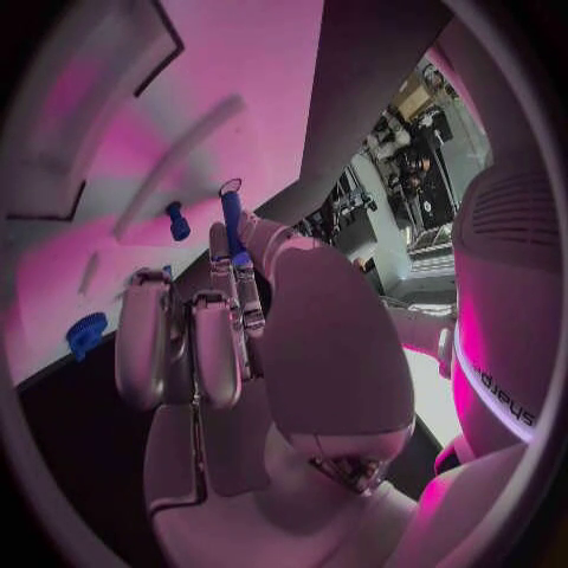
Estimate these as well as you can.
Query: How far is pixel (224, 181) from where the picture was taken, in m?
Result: 0.117 metres
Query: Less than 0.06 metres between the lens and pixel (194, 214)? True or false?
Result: false
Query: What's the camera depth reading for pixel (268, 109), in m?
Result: 0.079 metres
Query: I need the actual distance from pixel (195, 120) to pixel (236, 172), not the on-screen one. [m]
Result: 0.061 metres
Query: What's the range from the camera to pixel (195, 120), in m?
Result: 0.057 metres
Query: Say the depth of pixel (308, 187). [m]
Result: 0.289 metres
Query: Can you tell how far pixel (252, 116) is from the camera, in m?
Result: 0.078 metres
